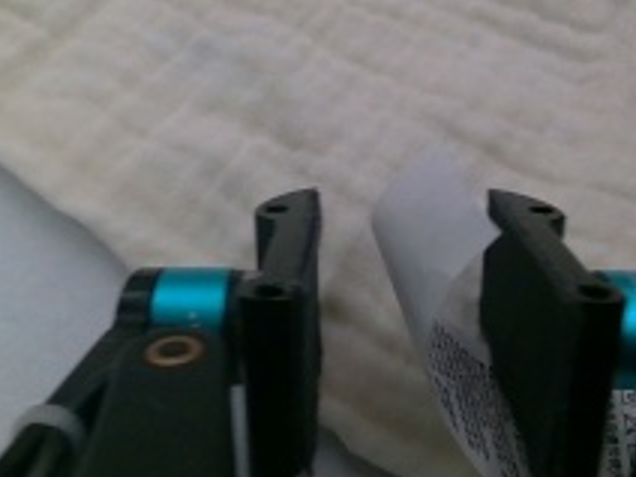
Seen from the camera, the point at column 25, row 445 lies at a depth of 0.062 metres.
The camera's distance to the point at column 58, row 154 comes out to 0.125 metres.
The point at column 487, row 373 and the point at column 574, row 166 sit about 0.055 metres from each other.
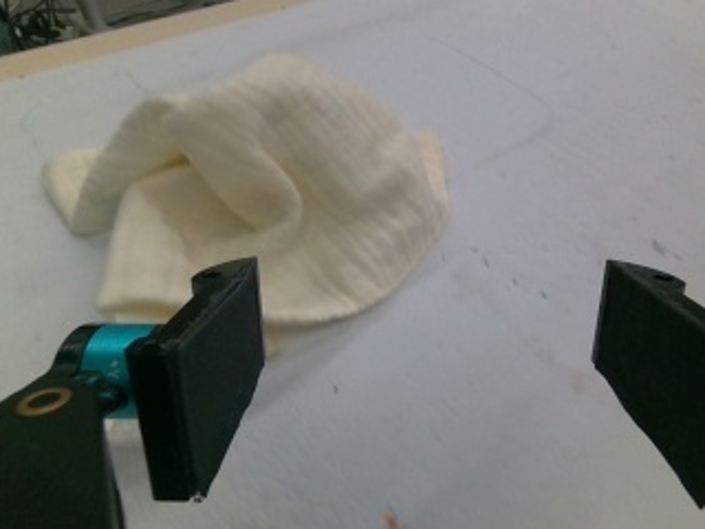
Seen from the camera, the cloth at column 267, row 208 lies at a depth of 0.207 metres.
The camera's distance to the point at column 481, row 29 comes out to 0.389 metres.
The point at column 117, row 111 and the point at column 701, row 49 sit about 0.449 metres from each other.
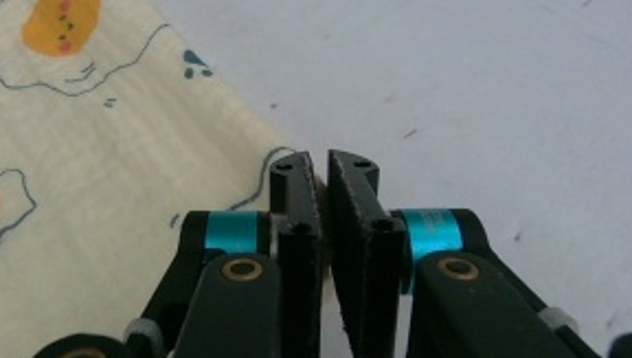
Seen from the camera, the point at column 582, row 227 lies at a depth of 0.163 metres.
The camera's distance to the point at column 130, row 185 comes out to 0.180 metres.
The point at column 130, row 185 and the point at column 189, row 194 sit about 0.026 metres from each other.
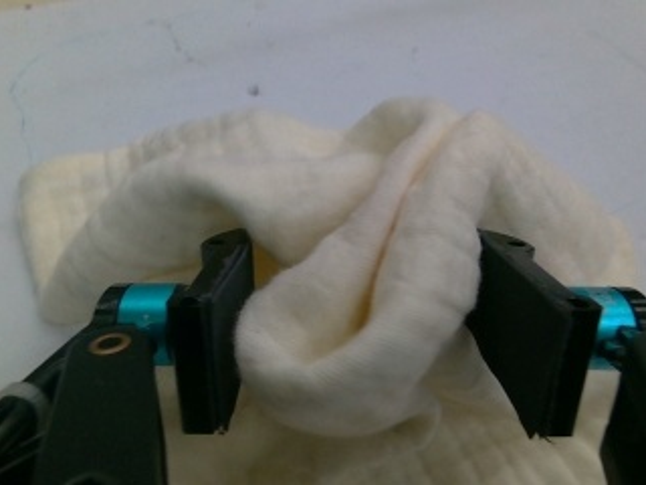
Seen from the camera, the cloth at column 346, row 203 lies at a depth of 0.101 metres.
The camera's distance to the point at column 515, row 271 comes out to 0.081 metres.
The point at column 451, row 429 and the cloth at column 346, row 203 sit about 0.057 metres from each other.
